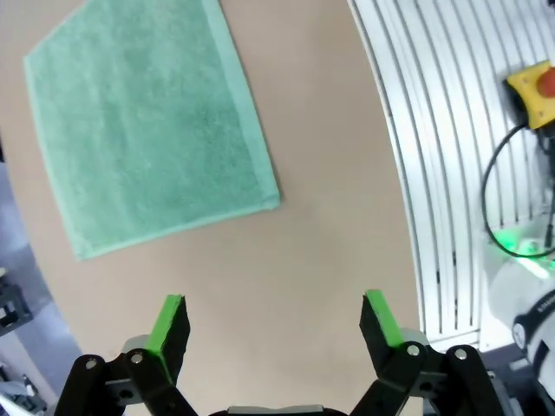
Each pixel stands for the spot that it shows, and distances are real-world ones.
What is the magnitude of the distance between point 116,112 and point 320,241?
11.24 inches

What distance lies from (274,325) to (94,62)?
0.408 m

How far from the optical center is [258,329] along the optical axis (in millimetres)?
378

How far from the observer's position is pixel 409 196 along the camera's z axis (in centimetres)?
42.9

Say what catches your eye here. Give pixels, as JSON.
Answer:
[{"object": "red button", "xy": [549, 82]}]

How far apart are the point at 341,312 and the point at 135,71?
1.214 feet

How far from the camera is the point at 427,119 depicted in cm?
38.8

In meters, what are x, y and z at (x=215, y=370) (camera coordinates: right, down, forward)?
(-0.089, 0.231, 0.418)

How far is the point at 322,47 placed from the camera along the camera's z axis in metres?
0.272

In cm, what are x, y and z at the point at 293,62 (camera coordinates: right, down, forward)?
(1.7, -14.7, 28.3)

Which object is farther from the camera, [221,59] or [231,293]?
[231,293]

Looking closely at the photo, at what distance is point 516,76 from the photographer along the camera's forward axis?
0.988 ft

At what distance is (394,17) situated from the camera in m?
0.356

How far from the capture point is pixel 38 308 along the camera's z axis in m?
1.911

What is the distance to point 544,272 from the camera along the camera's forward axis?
0.322 metres

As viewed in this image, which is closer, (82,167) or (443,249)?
(82,167)

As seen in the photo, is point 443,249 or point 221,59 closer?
point 221,59

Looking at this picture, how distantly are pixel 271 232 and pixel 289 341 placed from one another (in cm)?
14.7
